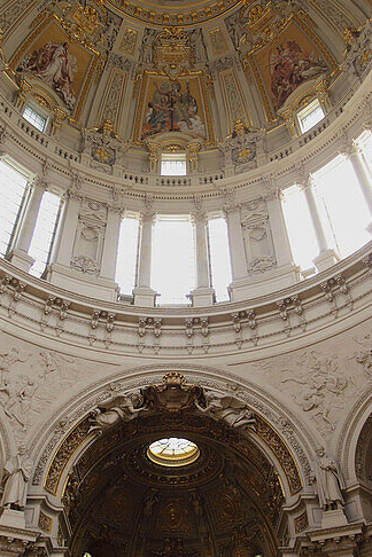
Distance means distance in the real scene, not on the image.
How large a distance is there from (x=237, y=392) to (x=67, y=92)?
48.7 feet

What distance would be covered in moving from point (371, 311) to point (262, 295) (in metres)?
3.74

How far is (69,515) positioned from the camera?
1848 centimetres

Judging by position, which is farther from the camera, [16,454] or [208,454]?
[208,454]

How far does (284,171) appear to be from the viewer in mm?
25132

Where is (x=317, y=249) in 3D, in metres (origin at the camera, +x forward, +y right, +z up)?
(22.24, 4.32, 0.94)

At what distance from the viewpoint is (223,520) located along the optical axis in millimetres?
22056

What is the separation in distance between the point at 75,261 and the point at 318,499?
11.1 meters

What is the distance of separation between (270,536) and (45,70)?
19118 millimetres

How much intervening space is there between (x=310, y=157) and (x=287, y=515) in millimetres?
13110

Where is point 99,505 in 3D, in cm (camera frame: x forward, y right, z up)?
(2139, -277, -729)

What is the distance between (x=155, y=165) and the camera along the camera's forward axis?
2748 centimetres

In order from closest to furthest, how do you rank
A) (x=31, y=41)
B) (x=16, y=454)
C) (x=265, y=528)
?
1. (x=16, y=454)
2. (x=265, y=528)
3. (x=31, y=41)

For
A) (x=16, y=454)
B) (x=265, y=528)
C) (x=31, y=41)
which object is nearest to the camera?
(x=16, y=454)

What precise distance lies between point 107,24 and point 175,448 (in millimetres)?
17952

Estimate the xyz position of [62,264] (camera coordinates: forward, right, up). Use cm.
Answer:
(2209, -402, 45)

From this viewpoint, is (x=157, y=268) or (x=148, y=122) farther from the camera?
(x=148, y=122)

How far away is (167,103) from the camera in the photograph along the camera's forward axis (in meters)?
29.2

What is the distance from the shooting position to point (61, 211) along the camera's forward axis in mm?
23980

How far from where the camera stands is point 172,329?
21.1 meters

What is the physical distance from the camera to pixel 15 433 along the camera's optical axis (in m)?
17.5

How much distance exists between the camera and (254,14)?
1126 inches

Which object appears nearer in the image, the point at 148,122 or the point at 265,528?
the point at 265,528
